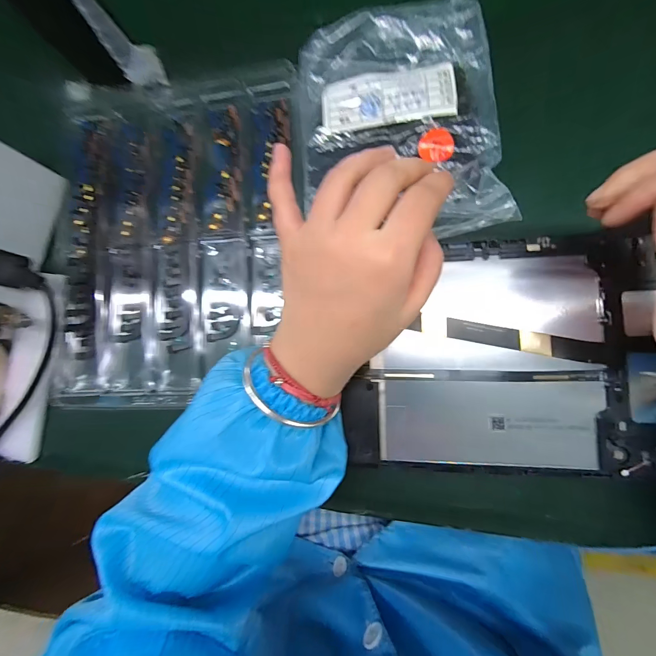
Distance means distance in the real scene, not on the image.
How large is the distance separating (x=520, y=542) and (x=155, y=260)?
1.565 ft

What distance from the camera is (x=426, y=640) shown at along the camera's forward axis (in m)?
0.27

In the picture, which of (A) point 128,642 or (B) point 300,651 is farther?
(B) point 300,651

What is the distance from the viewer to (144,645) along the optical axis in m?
0.18

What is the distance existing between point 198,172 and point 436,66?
0.20 meters

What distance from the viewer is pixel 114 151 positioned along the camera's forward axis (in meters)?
0.29

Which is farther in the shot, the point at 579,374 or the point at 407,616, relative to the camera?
the point at 407,616

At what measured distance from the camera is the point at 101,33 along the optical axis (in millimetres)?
250

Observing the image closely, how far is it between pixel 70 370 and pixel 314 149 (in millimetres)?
278

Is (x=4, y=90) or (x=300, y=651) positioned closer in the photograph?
(x=300, y=651)

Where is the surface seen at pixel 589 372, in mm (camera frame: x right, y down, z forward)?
(160, 27, 208)

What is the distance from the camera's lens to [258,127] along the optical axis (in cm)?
28.1

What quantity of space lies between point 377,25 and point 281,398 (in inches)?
10.87

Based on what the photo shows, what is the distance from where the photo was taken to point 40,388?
0.28 meters

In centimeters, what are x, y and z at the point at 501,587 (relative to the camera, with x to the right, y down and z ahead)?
(17.9, 26.8, 35.3)

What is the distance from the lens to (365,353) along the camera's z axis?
18.6cm

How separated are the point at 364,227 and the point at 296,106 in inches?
7.47

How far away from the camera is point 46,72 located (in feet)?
2.51

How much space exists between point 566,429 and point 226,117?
0.35m

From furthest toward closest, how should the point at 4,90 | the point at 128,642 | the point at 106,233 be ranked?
the point at 4,90
the point at 106,233
the point at 128,642

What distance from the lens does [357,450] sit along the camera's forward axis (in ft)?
0.73

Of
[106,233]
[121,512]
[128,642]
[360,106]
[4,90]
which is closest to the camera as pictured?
[128,642]

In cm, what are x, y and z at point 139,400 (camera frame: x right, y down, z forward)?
(-14.9, 5.7, 26.3)
